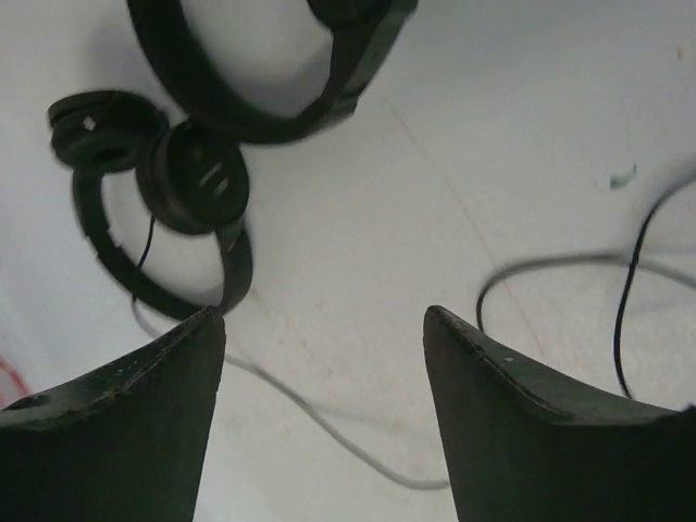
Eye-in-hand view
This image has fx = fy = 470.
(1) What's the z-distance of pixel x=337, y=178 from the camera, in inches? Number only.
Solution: 10.9
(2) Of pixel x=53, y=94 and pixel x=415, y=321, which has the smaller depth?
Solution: pixel x=415, y=321
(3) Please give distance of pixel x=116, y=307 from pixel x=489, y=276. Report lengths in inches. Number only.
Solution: 13.8
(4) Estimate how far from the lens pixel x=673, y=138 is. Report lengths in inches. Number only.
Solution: 7.8
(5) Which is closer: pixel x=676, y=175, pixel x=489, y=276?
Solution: pixel x=676, y=175
